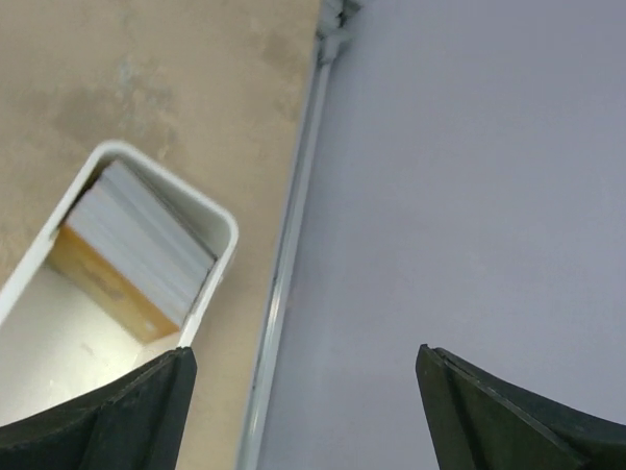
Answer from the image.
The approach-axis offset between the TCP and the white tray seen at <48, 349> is 8 cm.
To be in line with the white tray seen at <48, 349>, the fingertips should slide 15 cm to the left.
